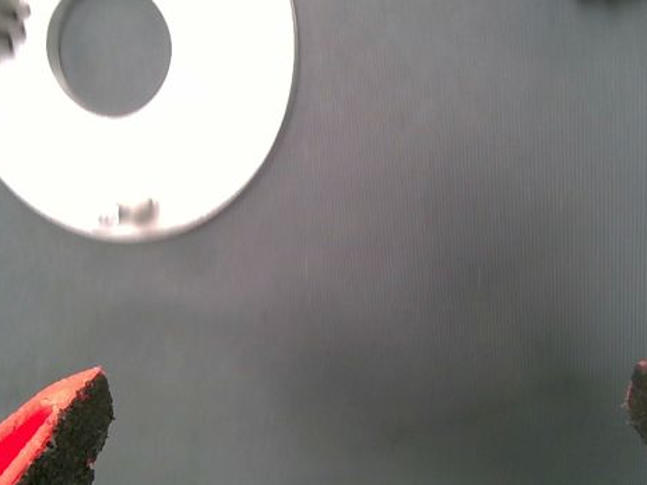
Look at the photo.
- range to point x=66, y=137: 8.2 inches
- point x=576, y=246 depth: 7.1 inches
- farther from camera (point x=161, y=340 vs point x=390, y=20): point x=161, y=340
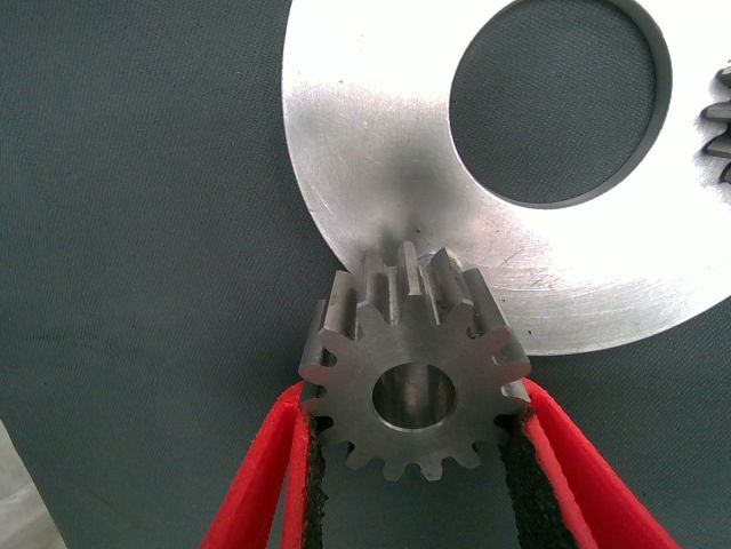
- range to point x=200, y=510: 7.2 inches
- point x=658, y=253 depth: 4.5 inches
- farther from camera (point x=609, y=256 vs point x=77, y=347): point x=77, y=347
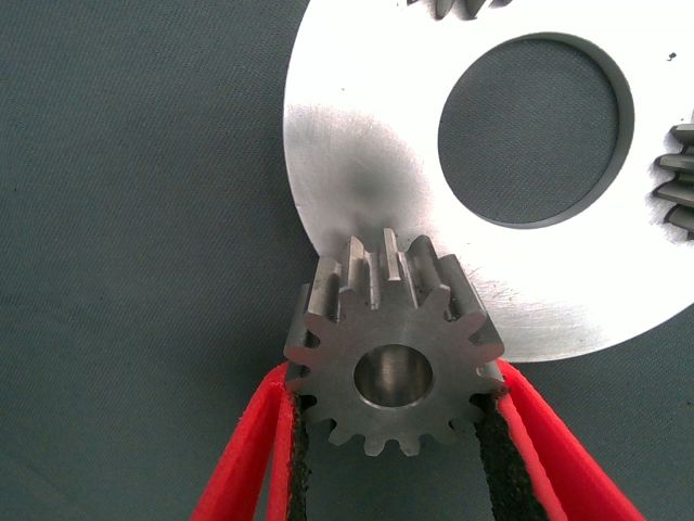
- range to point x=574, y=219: 4.6 inches
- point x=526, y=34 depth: 4.1 inches
